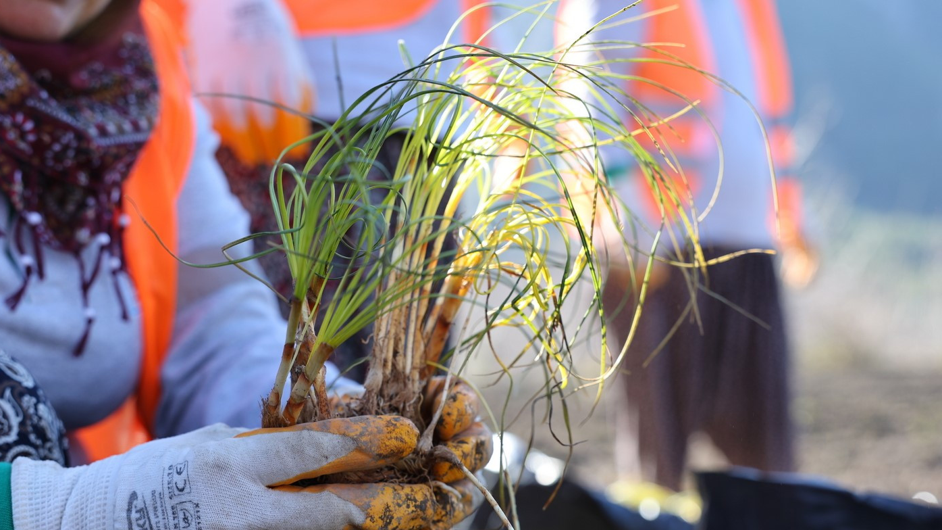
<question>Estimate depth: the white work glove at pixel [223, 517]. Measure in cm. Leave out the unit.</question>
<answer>46.2</answer>
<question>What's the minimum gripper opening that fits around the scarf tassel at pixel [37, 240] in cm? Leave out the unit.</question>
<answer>0.6</answer>
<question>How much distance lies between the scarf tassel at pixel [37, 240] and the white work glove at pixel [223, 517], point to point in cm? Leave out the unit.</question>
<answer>23.3</answer>
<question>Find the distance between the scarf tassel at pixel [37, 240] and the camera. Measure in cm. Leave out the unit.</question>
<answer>59.7</answer>
